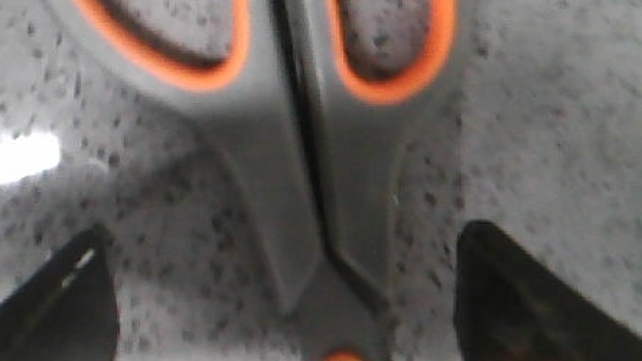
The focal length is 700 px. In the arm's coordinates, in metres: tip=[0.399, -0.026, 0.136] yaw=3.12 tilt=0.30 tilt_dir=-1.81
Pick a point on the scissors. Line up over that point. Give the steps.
Scissors: pixel (315, 168)
Going straight down, the gripper lands at: (283, 243)
Error right in the picture ≈ 0.007 m
Error up in the picture ≈ 0.014 m
Picture right, in the arm's axes = (cos(yaw), sin(yaw)) = (cos(3.12), sin(3.12)) = (-1.000, 0.022)
Picture up, in the arm's axes = (-sin(yaw), cos(yaw)) = (-0.022, -1.000)
Move = error right × picture right + error up × picture up = 0.007 × (-1.000, 0.022) + 0.014 × (-0.022, -1.000) = (-0.007, -0.014) m
Target = tip + move = (0.399, -0.026) + (-0.007, -0.014) = (0.392, -0.040) m
Distance to move = √((-0.007)² + (-0.014)²) = 0.016 m
Lined up to begin with (within 0.02 m)? 0.016 < 0.02, so yes
